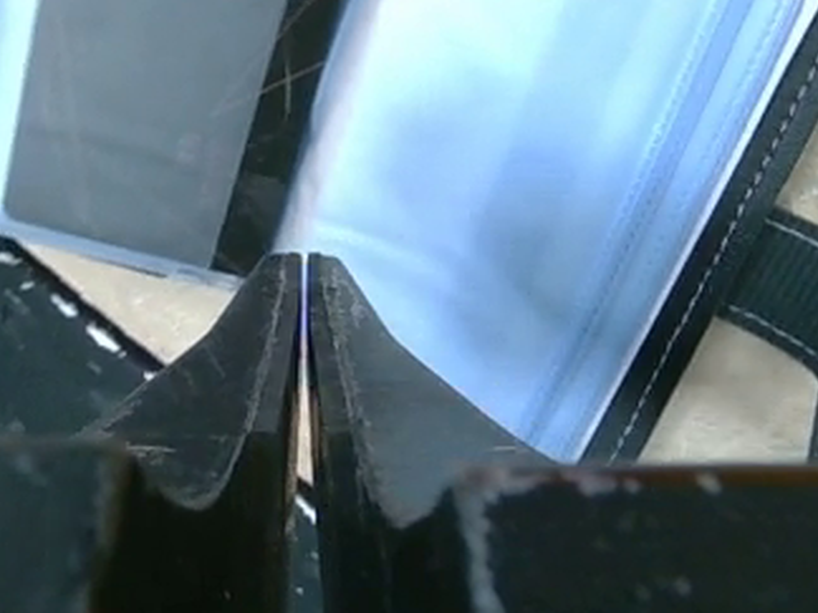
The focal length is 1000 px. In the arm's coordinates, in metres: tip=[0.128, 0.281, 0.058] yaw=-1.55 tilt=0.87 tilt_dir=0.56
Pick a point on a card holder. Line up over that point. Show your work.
Card holder: pixel (576, 61)
Going straight down, the gripper lands at: (407, 229)
Gap right in the picture ≈ 0.030 m
Gap up in the picture ≈ 0.031 m
Picture right, in the arm's axes = (cos(yaw), sin(yaw)) = (cos(-1.55), sin(-1.55)) = (0.021, -1.000)
Picture up, in the arm's axes = (-sin(yaw), cos(yaw)) = (1.000, 0.021)
Move = gap right × picture right + gap up × picture up = 0.030 × (0.021, -1.000) + 0.031 × (1.000, 0.021) = (0.032, -0.029) m
Goal = tip + move = (0.128, 0.281) + (0.032, -0.029) = (0.160, 0.252) m
Distance to move = √(0.032² + (-0.029)²) = 0.043 m
Lined up to begin with (within 0.02 m)? 0.043 ≥ 0.02, so no
